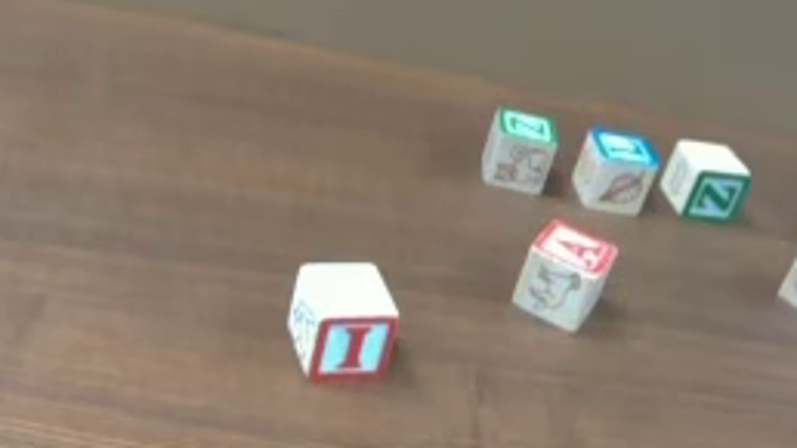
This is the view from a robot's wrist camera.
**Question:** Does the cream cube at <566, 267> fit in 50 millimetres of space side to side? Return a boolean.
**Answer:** true

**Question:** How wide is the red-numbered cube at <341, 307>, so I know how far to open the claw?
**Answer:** ~40 millimetres

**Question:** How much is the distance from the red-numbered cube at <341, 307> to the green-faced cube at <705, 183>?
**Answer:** ~251 millimetres

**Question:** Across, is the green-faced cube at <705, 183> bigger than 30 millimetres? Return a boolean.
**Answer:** true

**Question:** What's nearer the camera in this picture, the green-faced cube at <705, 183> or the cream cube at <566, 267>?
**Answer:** the cream cube

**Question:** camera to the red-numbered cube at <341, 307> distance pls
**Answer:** ~352 millimetres

